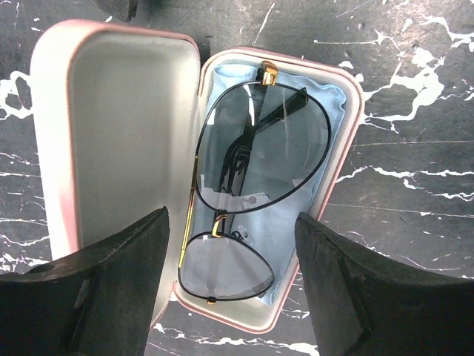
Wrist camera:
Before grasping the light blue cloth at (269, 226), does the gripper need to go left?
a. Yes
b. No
b
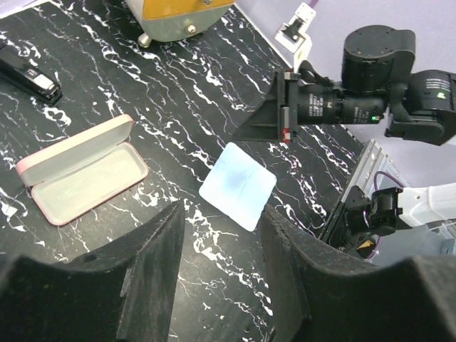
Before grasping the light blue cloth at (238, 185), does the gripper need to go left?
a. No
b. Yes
a
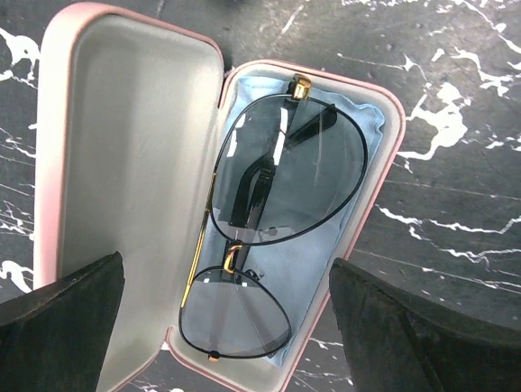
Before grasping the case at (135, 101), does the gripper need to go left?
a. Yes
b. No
a
